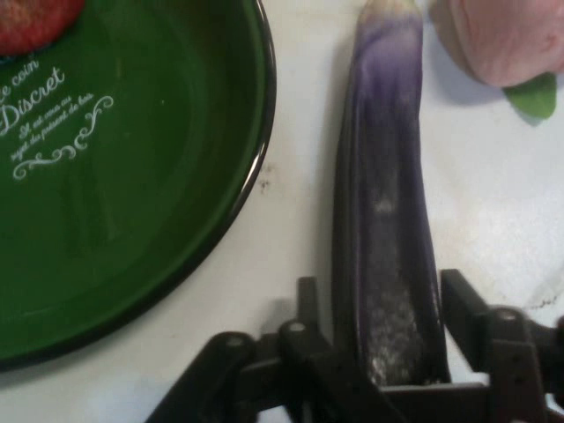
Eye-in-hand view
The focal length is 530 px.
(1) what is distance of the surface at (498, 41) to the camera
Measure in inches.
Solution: Roughly 8.9 in from the viewpoint.
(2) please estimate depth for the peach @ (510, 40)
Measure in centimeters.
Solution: Around 22.3 cm.
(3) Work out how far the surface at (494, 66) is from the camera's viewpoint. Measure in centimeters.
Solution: Depth: 23.6 cm.
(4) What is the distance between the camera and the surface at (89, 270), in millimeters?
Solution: Depth: 218 mm.
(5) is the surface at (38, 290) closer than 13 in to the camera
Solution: yes
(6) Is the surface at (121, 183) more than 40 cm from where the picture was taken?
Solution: no
